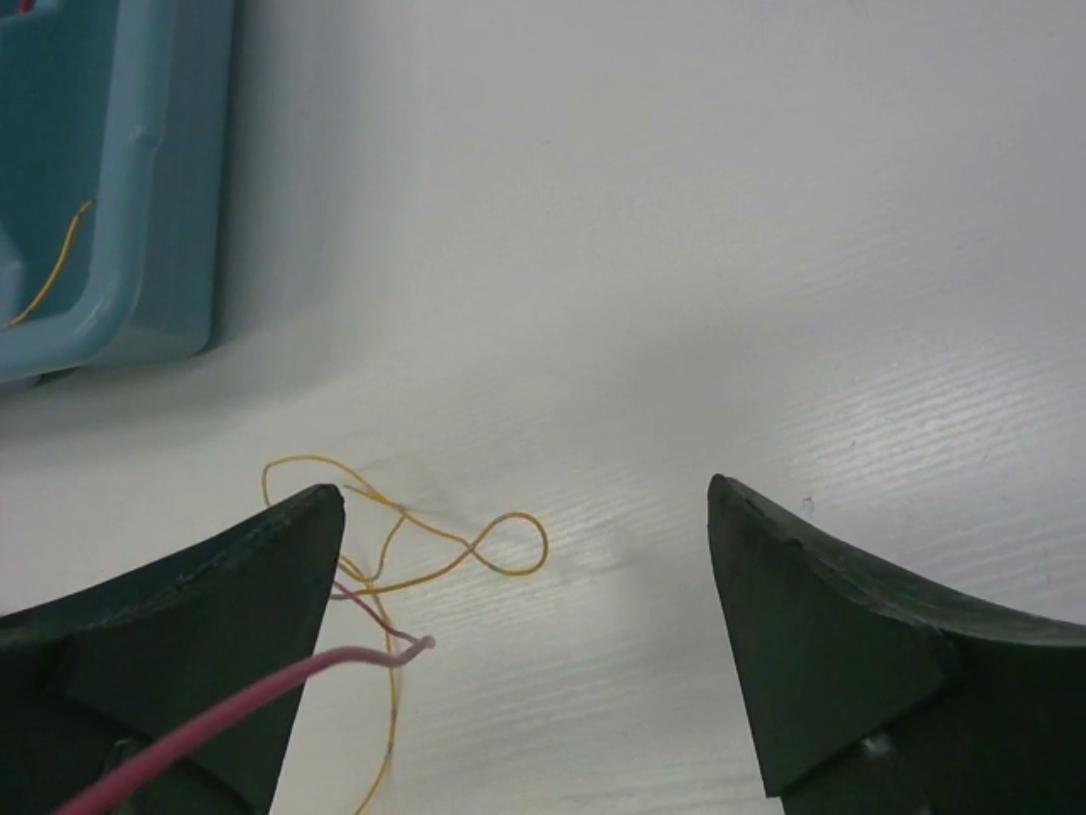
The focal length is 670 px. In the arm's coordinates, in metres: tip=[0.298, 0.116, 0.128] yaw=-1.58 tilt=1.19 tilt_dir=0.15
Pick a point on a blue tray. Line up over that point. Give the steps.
Blue tray: pixel (138, 102)
Spot straight below the gripper: (647, 539)
Offset right in the image ≈ -0.160 m
Offset up in the image ≈ 0.163 m
Image right, in the arm's axes = (cos(yaw), sin(yaw)) = (cos(-1.58), sin(-1.58)) = (-0.009, -1.000)
Image up, in the arm's axes = (-sin(yaw), cos(yaw)) = (1.000, -0.009)
Move = offset right × image right + offset up × image up = -0.160 × (-0.009, -1.000) + 0.163 × (1.000, -0.009) = (0.164, 0.159) m
New position = tip + move = (0.298, 0.116) + (0.164, 0.159) = (0.462, 0.275) m
Length of the move = √(0.164² + 0.159²) = 0.228 m
Lined up before the move (within 0.02 m)? 0.228 ≥ 0.02, so no
